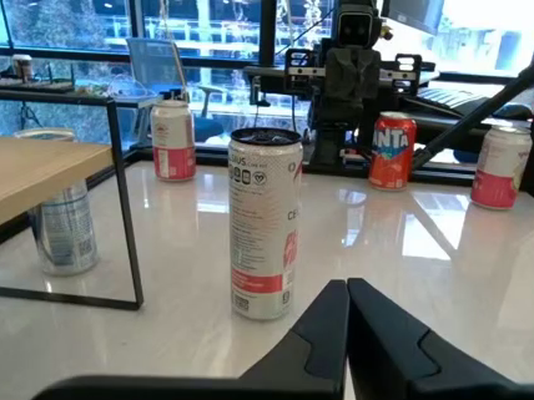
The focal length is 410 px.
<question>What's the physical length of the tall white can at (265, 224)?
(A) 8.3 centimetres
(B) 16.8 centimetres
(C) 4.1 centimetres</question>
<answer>B</answer>
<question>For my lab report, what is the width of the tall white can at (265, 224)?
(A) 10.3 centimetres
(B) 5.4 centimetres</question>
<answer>B</answer>
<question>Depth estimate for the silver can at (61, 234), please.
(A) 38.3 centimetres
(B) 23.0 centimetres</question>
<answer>A</answer>
